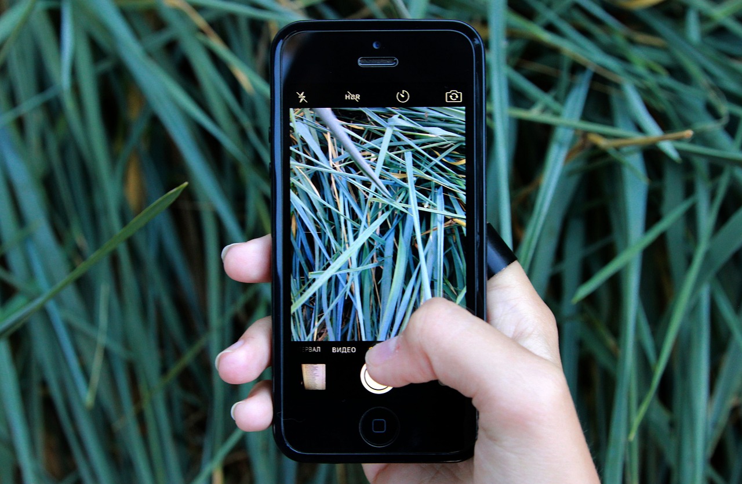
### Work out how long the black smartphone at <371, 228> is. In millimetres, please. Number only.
123

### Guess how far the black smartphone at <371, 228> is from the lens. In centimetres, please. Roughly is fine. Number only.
20

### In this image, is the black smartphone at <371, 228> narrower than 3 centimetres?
no

